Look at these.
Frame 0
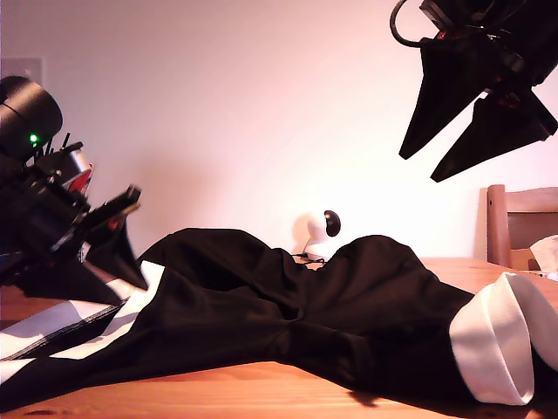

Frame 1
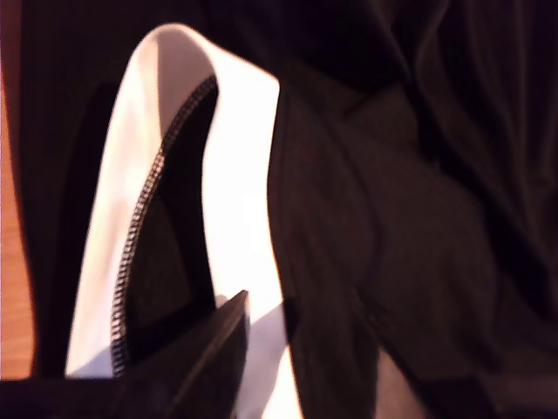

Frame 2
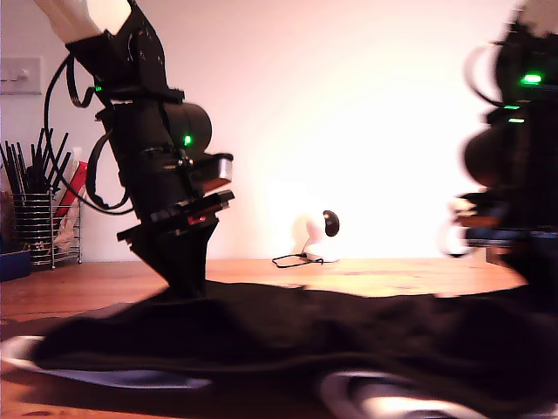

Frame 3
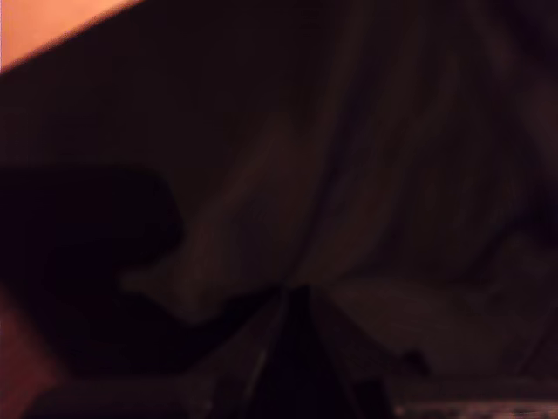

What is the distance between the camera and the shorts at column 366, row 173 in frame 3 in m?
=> 0.149 metres
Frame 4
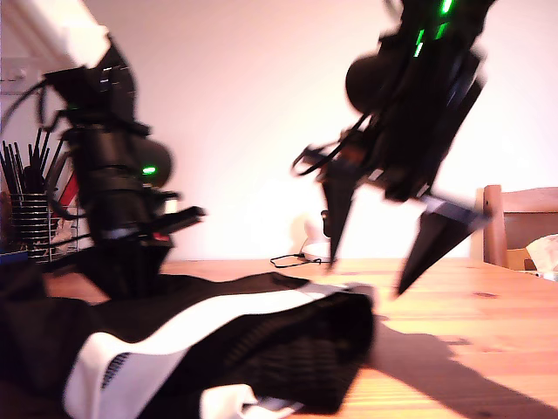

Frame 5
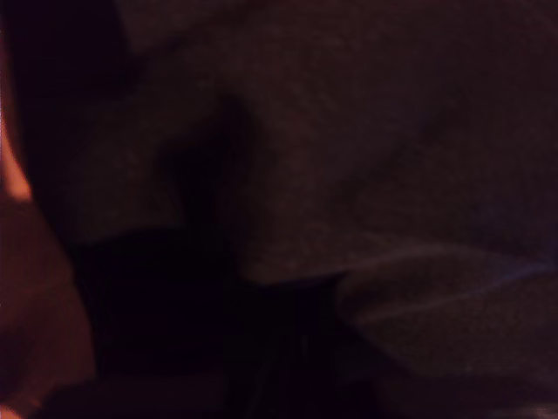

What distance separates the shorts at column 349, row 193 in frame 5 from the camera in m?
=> 0.129 metres
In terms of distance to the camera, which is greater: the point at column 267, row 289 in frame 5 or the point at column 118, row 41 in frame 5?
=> The point at column 267, row 289 in frame 5
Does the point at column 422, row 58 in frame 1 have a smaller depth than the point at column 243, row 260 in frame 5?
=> No
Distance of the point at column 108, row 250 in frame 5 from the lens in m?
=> 0.120 metres
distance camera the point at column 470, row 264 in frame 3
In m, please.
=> 0.165 metres
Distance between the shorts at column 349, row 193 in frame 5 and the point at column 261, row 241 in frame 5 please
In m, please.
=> 0.033 metres
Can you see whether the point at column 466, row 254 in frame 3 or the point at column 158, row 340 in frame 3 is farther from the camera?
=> The point at column 466, row 254 in frame 3
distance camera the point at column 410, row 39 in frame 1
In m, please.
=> 0.216 metres
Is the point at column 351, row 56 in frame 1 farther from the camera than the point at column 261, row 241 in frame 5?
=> Yes
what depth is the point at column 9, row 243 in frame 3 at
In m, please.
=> 0.124 metres
